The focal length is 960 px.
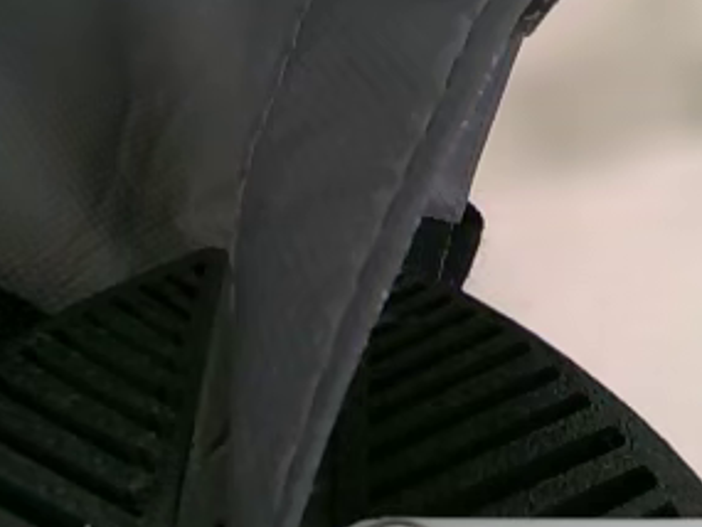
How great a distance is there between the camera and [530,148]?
38.6cm

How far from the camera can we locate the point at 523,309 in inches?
14.58

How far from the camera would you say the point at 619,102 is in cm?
40.8

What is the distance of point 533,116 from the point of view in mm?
390

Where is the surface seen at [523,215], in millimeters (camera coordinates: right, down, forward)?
(68, -19, 379)

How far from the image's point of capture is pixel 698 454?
0.39m

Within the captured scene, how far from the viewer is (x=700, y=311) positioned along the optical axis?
40.0cm

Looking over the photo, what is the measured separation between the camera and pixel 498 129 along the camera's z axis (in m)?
0.38

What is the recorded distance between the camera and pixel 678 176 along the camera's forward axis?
16.16 inches

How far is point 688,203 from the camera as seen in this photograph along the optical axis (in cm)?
40.9

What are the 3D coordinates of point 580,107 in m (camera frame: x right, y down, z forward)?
(0.096, -0.066, 0.400)
